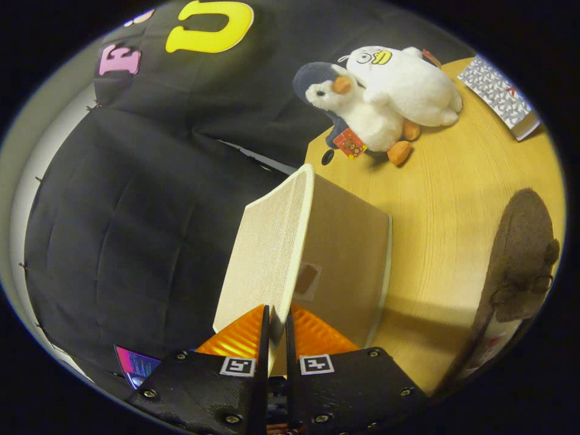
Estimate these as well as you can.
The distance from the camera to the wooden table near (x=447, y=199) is 20.2 cm.
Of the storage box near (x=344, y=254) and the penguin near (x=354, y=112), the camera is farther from the penguin.
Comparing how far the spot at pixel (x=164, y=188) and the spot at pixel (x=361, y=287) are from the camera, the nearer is the spot at pixel (x=361, y=287).
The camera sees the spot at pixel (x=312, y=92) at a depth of 23.0 cm.
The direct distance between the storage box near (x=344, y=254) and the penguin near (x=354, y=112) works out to 23.6 cm.
